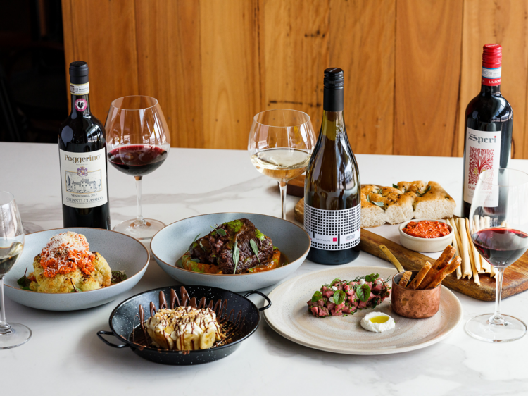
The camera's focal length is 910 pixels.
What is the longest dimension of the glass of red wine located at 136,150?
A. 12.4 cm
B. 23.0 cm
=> B
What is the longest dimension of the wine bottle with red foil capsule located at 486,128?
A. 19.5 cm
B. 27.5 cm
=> B
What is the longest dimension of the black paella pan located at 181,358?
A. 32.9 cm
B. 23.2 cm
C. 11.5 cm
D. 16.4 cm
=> B
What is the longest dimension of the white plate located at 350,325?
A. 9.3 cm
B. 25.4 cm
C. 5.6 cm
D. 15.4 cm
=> B
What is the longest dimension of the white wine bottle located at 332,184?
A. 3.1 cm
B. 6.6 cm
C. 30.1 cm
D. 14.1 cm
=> C
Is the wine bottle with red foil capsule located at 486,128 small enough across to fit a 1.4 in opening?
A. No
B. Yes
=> A
